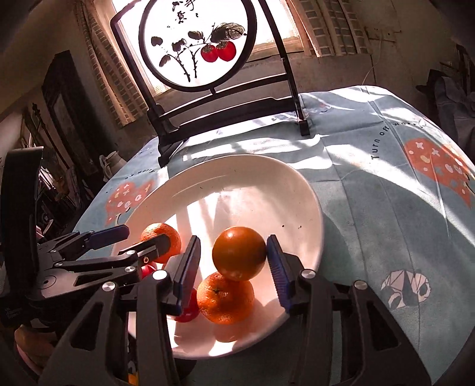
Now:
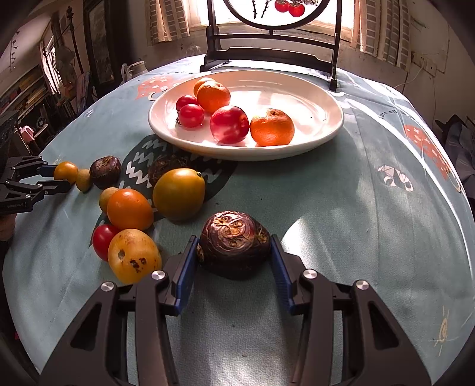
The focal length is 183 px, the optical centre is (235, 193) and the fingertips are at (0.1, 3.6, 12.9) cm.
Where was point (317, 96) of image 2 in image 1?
[286, 180]
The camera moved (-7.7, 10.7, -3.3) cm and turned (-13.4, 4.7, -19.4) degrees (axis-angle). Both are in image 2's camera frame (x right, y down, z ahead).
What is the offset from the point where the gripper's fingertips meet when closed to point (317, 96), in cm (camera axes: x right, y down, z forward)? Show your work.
In image 1: (286, 180)
Lens distortion: too large to triangulate
Estimated depth ≈ 23.5 cm
Right of the camera ≈ 12.9 cm
Down from the camera ≈ -15.2 cm
Offset = (right, down, depth) - fingertips = (12.9, -15.2, 23.5) - (0.1, 3.6, 12.9) = (12.8, -18.8, 10.6) cm
If I closed now, would that point be between the fingertips? no
